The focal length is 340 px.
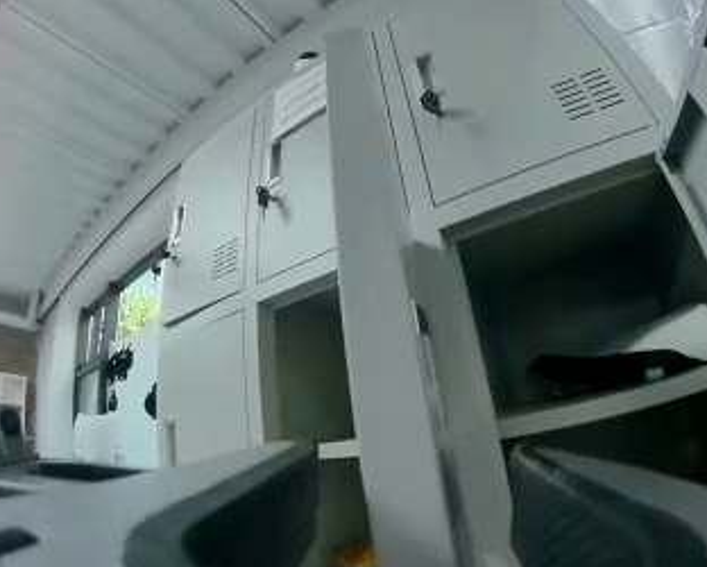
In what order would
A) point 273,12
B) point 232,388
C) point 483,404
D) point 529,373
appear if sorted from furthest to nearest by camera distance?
point 273,12 > point 529,373 > point 232,388 > point 483,404

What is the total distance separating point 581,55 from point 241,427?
663mm

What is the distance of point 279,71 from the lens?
4.756 feet

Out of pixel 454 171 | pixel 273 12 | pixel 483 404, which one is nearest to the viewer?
pixel 483 404

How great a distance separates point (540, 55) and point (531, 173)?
18.2cm

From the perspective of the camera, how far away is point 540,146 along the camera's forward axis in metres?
0.32

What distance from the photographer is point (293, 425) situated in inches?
19.47

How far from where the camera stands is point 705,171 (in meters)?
0.18

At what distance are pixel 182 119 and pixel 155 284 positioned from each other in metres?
1.28

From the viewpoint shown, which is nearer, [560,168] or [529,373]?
[560,168]

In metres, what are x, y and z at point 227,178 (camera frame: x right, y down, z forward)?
(-0.255, -0.208, 0.668)

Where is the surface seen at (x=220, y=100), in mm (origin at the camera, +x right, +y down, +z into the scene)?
(-728, -959, 1692)

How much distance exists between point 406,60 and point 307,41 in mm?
1226

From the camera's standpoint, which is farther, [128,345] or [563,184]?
[128,345]

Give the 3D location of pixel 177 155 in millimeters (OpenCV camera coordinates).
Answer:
(-1042, -738, 1890)

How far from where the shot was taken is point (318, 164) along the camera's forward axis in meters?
0.52

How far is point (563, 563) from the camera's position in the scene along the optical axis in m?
0.05

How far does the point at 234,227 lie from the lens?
23.61 inches

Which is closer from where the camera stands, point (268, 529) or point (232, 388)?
point (268, 529)

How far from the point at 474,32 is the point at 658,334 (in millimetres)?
487

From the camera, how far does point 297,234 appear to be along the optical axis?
49.7 centimetres

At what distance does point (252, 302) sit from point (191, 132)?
1719 millimetres

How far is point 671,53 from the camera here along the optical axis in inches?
11.24
